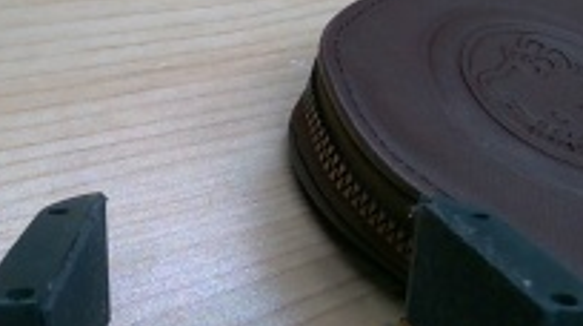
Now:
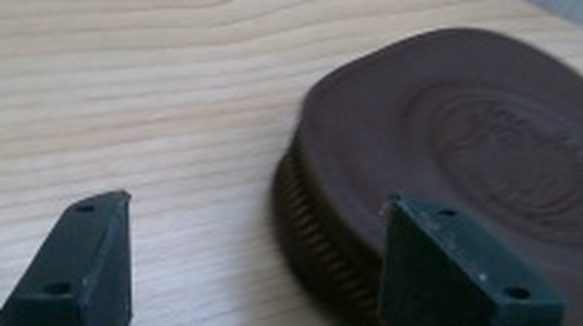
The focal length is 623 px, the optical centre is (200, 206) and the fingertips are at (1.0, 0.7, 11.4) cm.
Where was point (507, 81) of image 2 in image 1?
[534, 11]
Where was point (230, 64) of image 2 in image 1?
[236, 8]
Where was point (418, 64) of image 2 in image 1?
out of view
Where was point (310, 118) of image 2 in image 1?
[331, 54]
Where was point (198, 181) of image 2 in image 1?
[210, 130]
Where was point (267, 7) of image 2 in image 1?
out of view
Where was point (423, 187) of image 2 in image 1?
[457, 120]
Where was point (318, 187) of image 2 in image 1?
[344, 125]
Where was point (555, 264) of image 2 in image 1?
out of view
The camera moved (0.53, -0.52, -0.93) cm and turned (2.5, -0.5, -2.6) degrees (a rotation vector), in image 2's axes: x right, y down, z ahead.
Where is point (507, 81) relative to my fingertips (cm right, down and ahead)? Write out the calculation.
In image 1: (534, 11)
Lens distortion: small
Corrected for the turn = (534, 11) rotated by (-2.5, 0.5, 2.6) degrees = (545, 55)
Parallax in x = 545 - 507 = 38 px
Pixels from centre = 545 - 200 = 345 px
Depth = (focal length × move right - pixels from centre × move ahead) / parallax = (623 × 0.53 - 345 × (-0.93)) / 38 = (330.19 - (-320.85)) / 38 = 651.04 / 38 = 17.1 cm
Right of the camera = (x - centre x) × depth / focal length = (507 - 200) × 17.1 / 623 = 8.4 cm
Down from the camera = (y - centre y) × depth / focal length = (81 - 206) × 17.1 / 623 = -3.4 cm
From the fingertips = (right, down, depth) - fingertips = (8.4, -3.4, 17.1) - (1.0, 0.7, 11.4) = (7.4, -4.1, 5.7) cm
Between the fingers? no
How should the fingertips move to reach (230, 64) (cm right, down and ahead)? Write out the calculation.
In image 1: (236, 8)
Lens distortion: small
Corrected for the turn = (236, 8) rotated by (-2.5, 0.5, 2.6) degrees = (249, 39)
Parallax in y = 39 - 64 = -25 px
Pixels from centre = 39 - 206 = -167 px
Depth = (focal length × move down - pixels from centre × move ahead) / parallax = (623 × (-0.52) - (-167) × (-0.93)) / (-25) = (-323.96 - 155.31) / (-25) = -479.27 / (-25) = 19.2 cm
Right of the camera = (x - centre x) × depth / focal length = (230 - 200) × 19.2 / 623 = 0.9 cm
Down from the camera = (y - centre y) × depth / focal length = (64 - 206) × 19.2 / 623 = -4.4 cm
From the fingertips = (right, down, depth) - fingertips = (0.9, -4.4, 19.2) - (1.0, 0.7, 11.4) = (-0.1, -5.1, 7.8) cm
Between the fingers? no
